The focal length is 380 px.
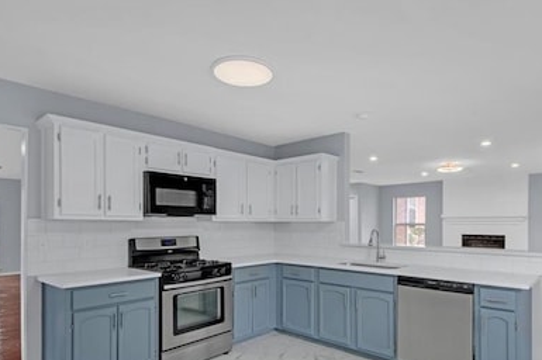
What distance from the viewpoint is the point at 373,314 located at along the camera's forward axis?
3489mm

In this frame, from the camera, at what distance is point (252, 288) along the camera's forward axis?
4187 mm

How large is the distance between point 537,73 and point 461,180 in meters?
6.54

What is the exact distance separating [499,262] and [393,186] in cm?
735

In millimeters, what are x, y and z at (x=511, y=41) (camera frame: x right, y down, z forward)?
(1460, -826, 2307)

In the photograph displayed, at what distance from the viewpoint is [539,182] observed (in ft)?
25.0

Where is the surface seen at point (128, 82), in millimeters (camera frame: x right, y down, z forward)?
(-1101, -748, 3224)

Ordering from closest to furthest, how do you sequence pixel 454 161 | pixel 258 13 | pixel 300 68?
pixel 258 13 < pixel 300 68 < pixel 454 161

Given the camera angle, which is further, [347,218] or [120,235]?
[347,218]

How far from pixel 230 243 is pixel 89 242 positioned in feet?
5.46

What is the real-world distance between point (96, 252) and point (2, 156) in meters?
5.88

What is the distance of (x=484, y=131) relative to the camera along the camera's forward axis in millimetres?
4471

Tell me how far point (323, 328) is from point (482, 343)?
160 centimetres

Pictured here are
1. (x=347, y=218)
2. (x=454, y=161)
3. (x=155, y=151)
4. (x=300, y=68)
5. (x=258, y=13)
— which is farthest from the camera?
(x=454, y=161)

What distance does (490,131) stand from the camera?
4462 mm

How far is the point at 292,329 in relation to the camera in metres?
4.22

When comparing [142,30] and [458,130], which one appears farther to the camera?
[458,130]

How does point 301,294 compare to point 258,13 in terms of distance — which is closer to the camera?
point 258,13

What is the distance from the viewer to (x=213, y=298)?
147 inches

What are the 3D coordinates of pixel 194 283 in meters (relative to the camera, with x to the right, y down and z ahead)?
(-0.69, 0.98, 3.57)

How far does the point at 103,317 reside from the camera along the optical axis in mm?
2994

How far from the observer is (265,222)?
5263 millimetres

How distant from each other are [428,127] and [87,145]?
11.5 feet
